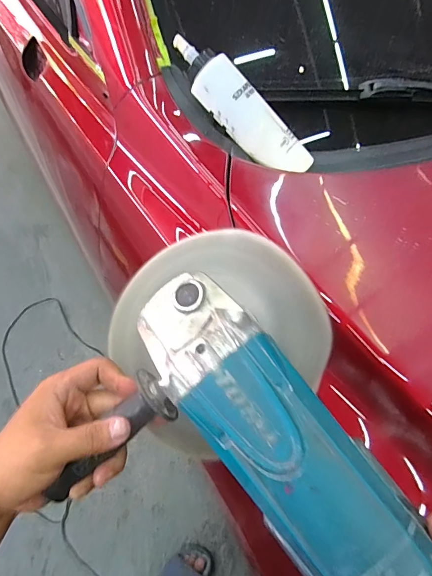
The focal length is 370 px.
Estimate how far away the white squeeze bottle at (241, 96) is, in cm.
44.3
